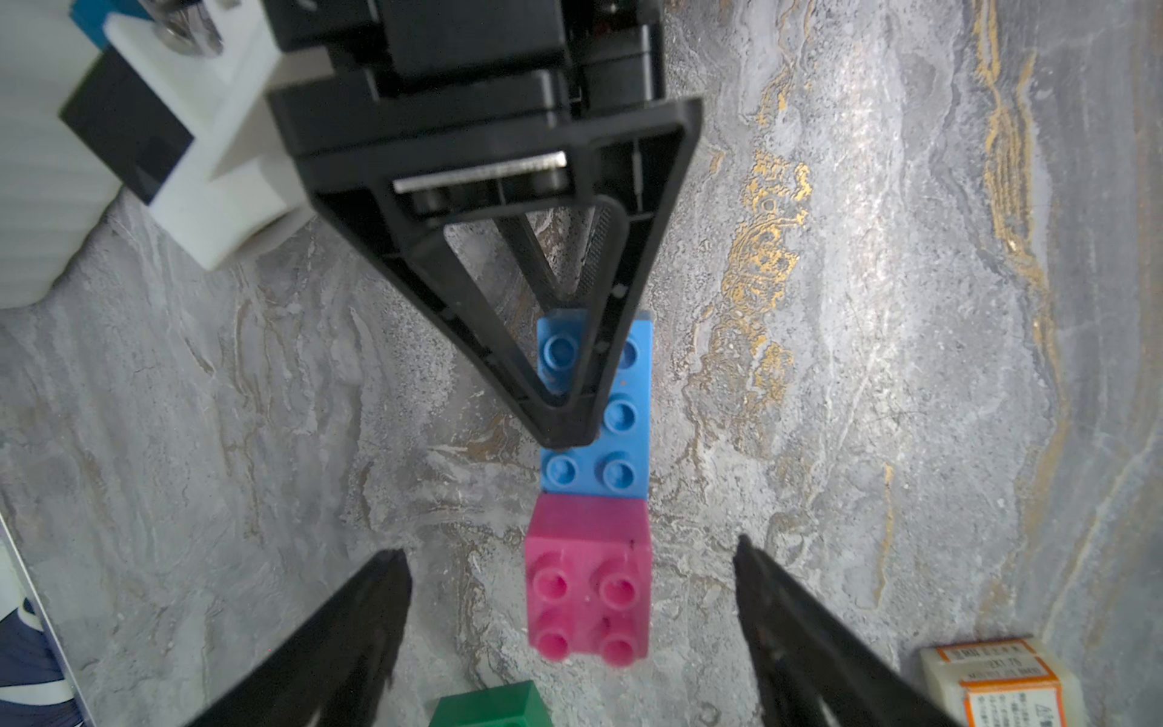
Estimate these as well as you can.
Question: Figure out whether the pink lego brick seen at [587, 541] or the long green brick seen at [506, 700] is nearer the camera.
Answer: The pink lego brick

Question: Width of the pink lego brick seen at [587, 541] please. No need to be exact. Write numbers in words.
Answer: Thirty millimetres

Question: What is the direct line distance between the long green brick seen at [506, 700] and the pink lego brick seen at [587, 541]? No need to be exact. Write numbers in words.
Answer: One hundred ninety-five millimetres

